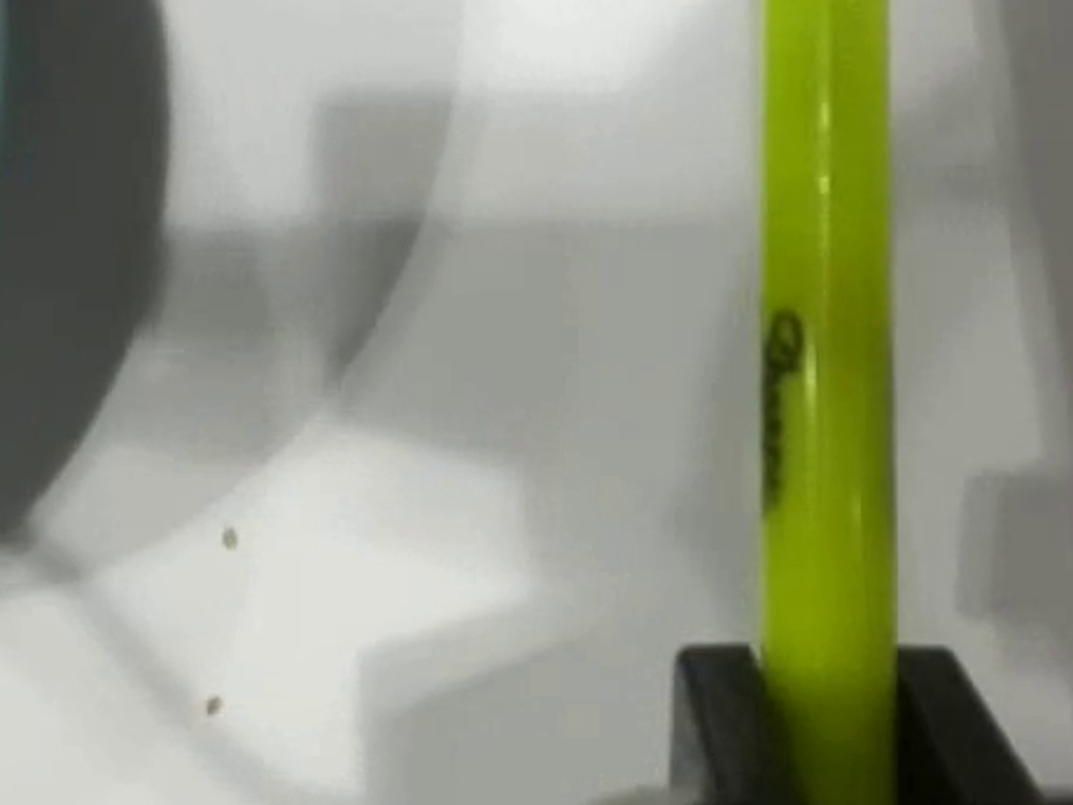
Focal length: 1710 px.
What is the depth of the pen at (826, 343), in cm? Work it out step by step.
Actual span ≈ 1.2 cm
Edge pixels: (759, 343), (892, 343)
Apparent span = 892 - 759 = 133 px
Depth = focal length · actual span / apparent span = 1710 · 1.2 / 133 = 15.4 cm
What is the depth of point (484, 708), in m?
0.248
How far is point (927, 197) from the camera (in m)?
0.221
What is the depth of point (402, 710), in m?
0.248
